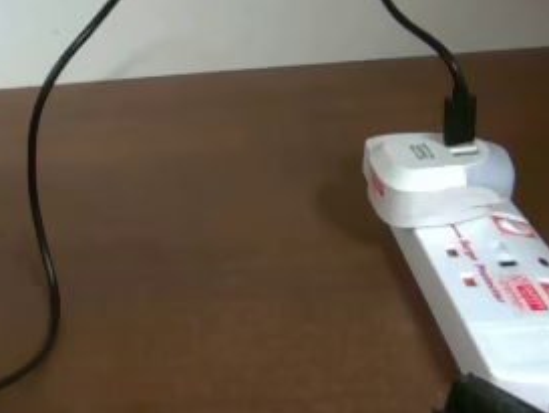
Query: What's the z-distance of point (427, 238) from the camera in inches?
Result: 14.4 inches
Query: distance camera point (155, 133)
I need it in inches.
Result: 20.2 inches
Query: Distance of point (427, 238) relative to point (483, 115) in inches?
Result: 8.4 inches
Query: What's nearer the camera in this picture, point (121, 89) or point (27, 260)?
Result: point (27, 260)
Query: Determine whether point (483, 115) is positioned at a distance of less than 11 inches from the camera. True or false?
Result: false
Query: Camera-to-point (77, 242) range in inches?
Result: 15.5 inches
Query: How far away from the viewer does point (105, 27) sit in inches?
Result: 22.5 inches
